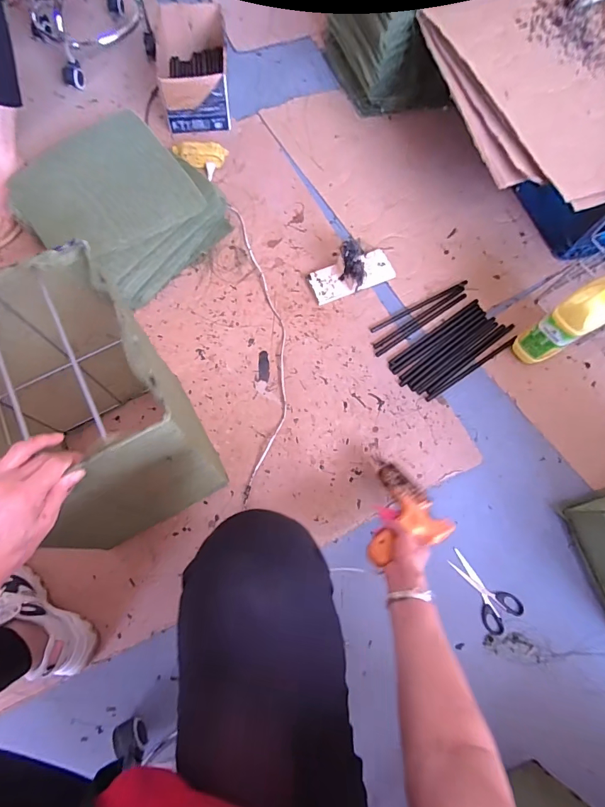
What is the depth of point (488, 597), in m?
0.71
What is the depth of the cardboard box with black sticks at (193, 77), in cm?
105.6
